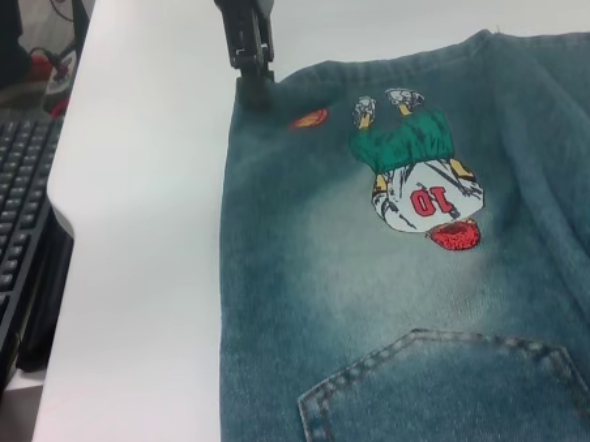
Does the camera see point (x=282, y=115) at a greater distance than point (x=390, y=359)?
Yes
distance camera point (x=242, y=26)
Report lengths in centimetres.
45.4 centimeters
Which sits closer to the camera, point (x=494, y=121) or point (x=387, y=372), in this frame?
Point (x=387, y=372)
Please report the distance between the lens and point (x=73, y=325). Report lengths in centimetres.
38.8 centimeters
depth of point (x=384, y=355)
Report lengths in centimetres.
35.3 centimeters
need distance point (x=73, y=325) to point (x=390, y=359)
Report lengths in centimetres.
15.5 centimeters
